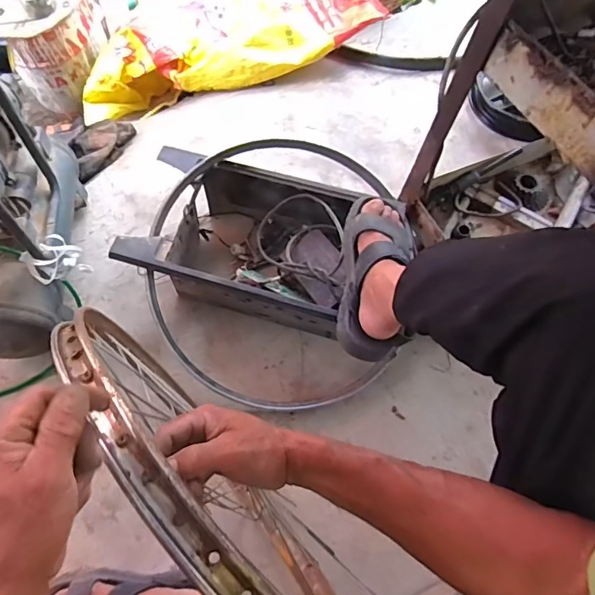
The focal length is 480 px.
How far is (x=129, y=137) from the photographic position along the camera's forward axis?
1.176 metres

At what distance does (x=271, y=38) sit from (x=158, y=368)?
957 mm

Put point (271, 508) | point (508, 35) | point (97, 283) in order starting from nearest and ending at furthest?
point (508, 35)
point (271, 508)
point (97, 283)

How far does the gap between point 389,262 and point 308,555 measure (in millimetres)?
492

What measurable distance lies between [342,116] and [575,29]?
58.6 centimetres

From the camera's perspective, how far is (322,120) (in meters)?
1.213

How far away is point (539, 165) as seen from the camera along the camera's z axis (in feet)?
3.601

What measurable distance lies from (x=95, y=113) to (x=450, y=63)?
0.959 m

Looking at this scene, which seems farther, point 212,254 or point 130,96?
point 130,96

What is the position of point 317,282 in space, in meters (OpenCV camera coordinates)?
(0.032, -0.030, 0.903)

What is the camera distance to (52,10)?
1147 millimetres

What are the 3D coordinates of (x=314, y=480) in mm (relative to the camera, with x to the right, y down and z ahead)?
(12, 157, 424)

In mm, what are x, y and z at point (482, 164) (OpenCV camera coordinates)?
(362, -269, 976)

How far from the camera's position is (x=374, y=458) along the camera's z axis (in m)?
0.414

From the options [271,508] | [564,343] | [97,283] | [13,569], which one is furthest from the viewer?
[97,283]

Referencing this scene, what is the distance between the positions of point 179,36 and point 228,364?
0.943 m

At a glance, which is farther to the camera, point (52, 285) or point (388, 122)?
point (388, 122)

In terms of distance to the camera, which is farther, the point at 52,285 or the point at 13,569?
the point at 52,285

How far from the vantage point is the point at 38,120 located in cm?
149.6

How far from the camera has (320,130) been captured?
1.200 m

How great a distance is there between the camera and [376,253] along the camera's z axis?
77.0cm

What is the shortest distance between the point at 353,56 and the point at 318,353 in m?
0.906

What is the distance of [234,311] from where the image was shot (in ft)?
3.174
